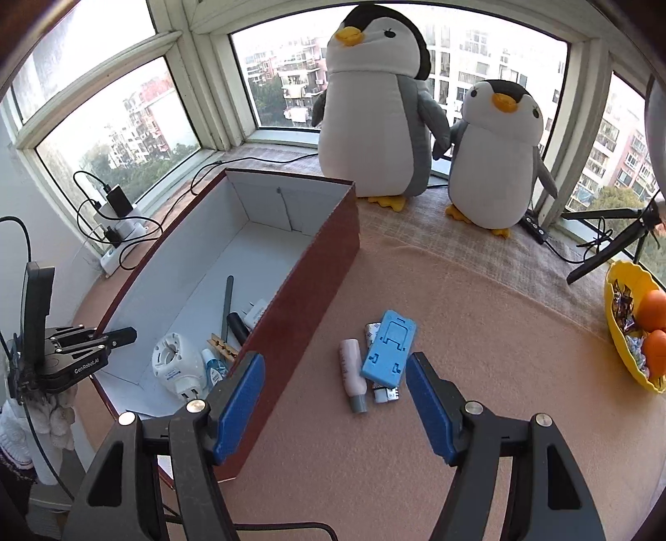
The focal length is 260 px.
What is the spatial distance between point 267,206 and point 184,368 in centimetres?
23.3

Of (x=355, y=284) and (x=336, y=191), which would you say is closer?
(x=336, y=191)

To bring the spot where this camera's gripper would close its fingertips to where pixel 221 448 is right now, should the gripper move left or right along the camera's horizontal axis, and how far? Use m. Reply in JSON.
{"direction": "left", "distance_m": 0.035}

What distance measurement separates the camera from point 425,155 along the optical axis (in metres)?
0.304

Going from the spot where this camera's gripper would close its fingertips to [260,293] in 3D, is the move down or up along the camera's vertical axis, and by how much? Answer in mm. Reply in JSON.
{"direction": "up", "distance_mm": 31}

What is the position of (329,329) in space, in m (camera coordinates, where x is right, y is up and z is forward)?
(-0.005, -0.044, 0.273)

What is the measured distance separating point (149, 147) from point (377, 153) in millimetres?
530

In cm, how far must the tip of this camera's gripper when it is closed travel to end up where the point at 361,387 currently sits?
10.9

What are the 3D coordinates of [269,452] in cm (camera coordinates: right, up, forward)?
(-6.4, -16.0, 20.9)

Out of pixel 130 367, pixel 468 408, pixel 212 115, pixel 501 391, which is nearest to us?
pixel 468 408

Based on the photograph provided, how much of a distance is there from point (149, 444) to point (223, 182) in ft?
1.068

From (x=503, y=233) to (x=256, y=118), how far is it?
60.9 cm

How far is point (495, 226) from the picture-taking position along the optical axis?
0.991 ft

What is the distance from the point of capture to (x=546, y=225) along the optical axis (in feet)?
0.981

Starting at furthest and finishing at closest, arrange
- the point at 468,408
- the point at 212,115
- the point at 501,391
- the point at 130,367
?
1. the point at 212,115
2. the point at 130,367
3. the point at 501,391
4. the point at 468,408

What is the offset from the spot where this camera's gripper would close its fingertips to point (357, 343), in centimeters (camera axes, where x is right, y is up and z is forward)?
(2.2, -1.7, 11.7)

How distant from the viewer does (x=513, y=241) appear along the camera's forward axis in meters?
0.306

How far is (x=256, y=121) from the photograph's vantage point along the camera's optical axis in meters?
0.535

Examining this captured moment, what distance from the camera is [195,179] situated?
1.641 feet

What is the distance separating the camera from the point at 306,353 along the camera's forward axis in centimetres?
26.1

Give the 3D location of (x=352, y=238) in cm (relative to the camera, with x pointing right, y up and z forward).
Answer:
(2.1, 5.7, 28.7)

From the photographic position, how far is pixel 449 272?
291mm

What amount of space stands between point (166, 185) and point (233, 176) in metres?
0.338

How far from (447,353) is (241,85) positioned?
26.55 inches

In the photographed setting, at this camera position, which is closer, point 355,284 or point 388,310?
point 388,310

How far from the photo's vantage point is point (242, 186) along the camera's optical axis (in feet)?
1.031

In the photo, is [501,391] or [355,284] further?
[355,284]
